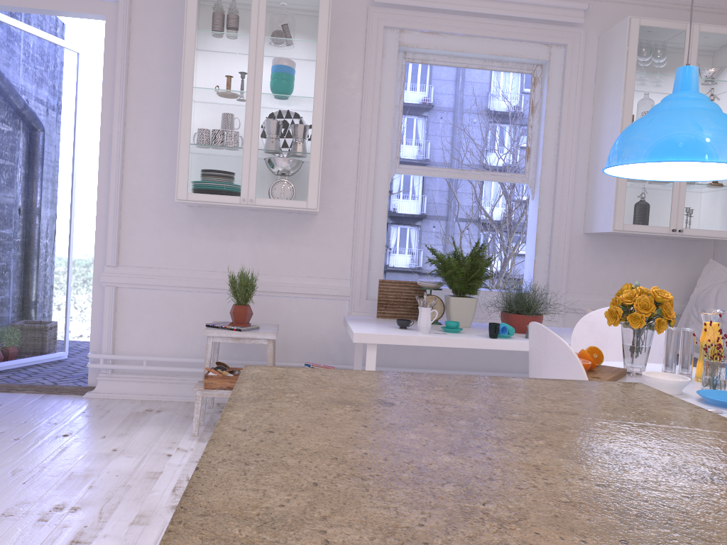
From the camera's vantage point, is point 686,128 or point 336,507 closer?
point 336,507

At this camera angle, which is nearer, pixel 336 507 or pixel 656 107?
pixel 336 507

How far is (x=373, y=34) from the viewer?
405 centimetres

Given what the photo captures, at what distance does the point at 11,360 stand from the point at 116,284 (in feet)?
3.96

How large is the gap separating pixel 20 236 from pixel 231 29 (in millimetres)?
2212

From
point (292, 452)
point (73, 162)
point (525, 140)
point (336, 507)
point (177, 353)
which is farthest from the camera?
point (73, 162)

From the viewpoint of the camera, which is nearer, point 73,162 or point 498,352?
point 498,352

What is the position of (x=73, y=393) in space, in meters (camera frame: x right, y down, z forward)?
(-1.82, 0.76, 3.95)

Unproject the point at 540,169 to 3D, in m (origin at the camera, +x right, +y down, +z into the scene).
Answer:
(1.19, -0.70, 4.25)

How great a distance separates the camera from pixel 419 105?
13.9 ft

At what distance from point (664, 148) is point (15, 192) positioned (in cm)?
412

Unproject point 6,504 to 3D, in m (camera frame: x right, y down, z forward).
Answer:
(-1.33, 0.86, 2.35)

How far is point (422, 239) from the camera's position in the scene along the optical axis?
7.53 meters

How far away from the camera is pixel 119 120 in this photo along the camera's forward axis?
3.90 meters

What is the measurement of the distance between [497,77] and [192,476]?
420cm

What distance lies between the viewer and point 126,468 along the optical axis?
278 cm

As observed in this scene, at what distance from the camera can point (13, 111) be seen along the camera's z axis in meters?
4.34

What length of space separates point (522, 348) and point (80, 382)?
296 centimetres

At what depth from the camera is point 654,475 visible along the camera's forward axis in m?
0.59

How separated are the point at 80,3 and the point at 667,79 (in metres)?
3.65

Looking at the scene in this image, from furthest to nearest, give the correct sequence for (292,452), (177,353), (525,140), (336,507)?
(525,140), (177,353), (292,452), (336,507)

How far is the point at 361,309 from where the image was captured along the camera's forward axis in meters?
4.12

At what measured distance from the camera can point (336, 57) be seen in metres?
4.04
